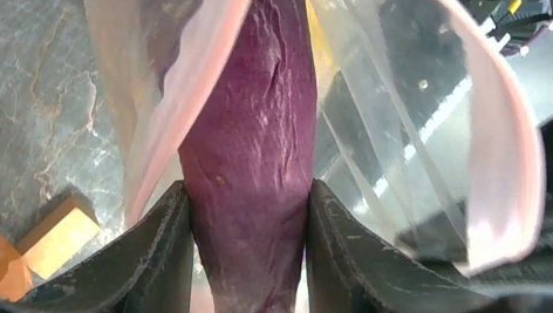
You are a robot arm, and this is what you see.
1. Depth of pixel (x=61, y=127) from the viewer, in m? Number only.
0.339
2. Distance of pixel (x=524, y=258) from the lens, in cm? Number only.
12.7
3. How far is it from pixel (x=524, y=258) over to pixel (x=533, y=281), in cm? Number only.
0.7
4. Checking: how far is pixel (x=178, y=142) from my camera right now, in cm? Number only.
11.7
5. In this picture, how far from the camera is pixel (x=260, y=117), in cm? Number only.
11.4
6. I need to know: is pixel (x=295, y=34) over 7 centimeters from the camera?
yes
